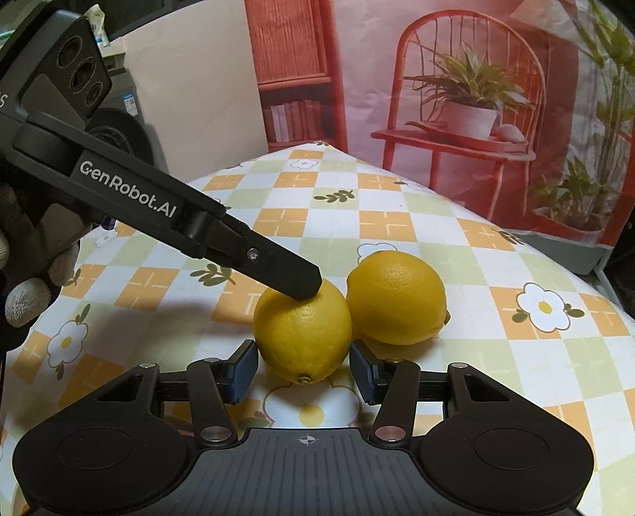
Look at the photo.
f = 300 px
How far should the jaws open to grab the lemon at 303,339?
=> 0.045 meters.
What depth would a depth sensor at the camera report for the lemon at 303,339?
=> 0.125 meters.
